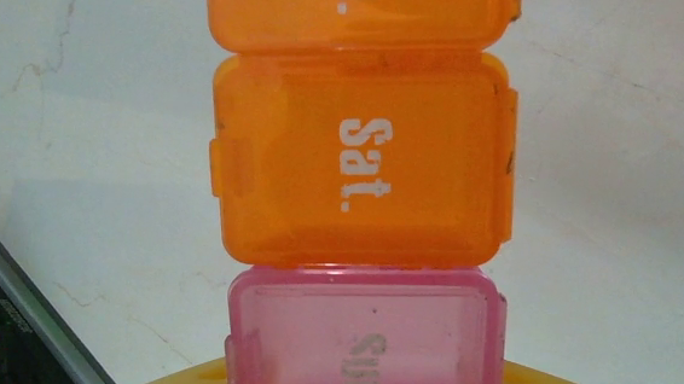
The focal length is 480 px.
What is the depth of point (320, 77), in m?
0.06
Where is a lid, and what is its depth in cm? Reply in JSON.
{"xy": [383, 355], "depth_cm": 6.7}
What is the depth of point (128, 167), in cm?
28.8
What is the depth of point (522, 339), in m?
0.17
